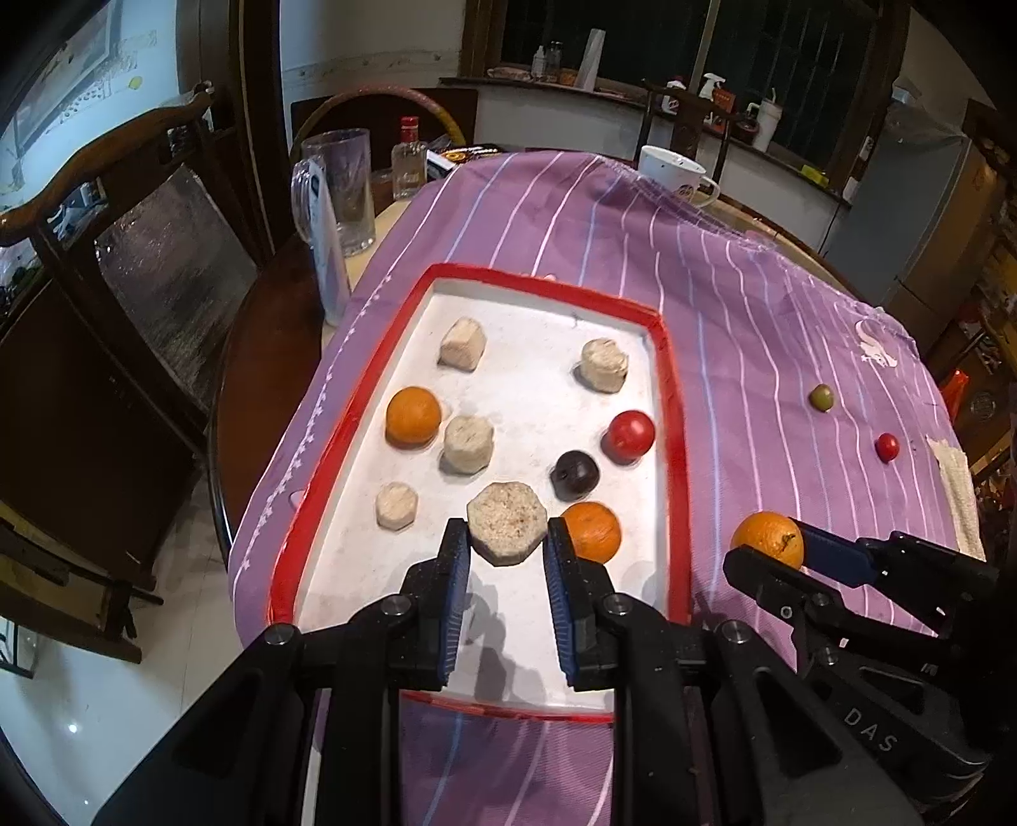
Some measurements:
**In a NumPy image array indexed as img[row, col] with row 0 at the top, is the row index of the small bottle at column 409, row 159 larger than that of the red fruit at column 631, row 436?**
No

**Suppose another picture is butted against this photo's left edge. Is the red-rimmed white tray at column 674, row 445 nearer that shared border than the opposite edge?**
No

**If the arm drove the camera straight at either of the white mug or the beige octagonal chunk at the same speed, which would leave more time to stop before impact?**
The white mug

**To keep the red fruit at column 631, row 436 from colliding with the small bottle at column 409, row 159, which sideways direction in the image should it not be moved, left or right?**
Left

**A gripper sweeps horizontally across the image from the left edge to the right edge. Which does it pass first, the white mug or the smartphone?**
The smartphone

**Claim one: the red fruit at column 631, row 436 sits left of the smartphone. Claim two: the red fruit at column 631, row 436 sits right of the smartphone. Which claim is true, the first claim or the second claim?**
The second claim

